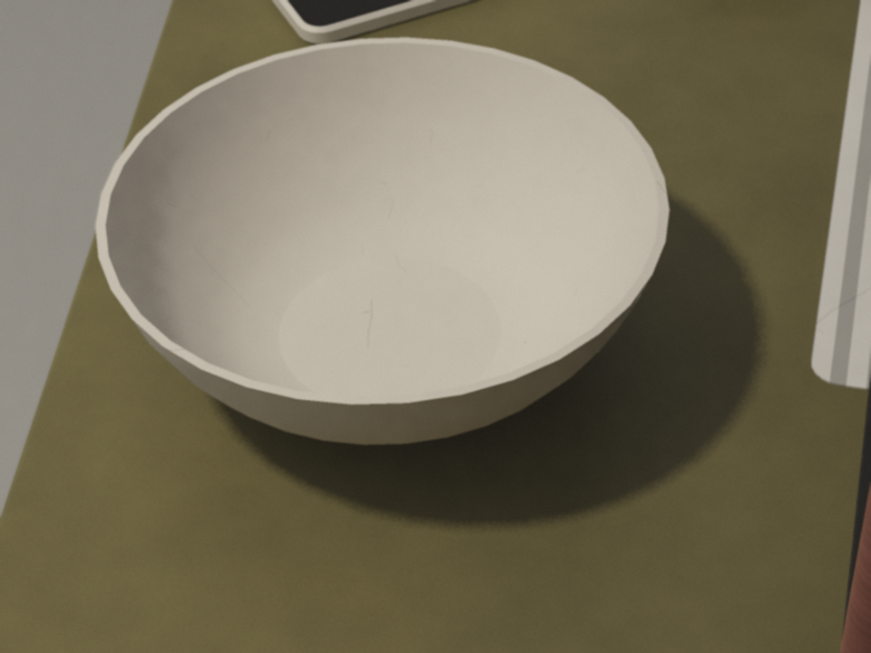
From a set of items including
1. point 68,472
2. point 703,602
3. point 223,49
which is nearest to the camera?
point 703,602

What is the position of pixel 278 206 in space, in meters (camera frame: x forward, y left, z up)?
(0.677, 0.054, 0.041)

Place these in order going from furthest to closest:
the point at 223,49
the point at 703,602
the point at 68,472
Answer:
1. the point at 223,49
2. the point at 68,472
3. the point at 703,602

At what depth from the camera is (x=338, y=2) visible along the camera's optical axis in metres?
0.785

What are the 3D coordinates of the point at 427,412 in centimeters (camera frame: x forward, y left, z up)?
(55.6, 0.2, -2.4)

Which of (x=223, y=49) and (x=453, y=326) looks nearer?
(x=453, y=326)

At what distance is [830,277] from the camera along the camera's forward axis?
669 mm

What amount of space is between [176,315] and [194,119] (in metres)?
0.072

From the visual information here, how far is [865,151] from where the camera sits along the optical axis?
71.9cm

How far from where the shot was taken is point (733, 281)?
67.0cm

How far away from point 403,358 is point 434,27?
193mm

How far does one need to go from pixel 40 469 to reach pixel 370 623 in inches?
4.79

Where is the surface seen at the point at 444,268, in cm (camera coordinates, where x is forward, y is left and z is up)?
(67.2, -0.3, 2.0)

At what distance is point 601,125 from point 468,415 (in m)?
0.131

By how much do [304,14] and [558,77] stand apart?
0.515ft

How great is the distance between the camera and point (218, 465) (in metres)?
0.614

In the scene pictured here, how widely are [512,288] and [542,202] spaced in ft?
0.103

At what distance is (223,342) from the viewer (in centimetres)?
63.8

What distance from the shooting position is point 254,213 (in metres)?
0.673

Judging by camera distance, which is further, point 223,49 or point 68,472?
point 223,49

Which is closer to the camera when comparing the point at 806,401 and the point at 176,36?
the point at 806,401

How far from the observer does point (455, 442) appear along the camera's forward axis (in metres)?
0.619

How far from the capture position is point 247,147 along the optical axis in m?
0.673
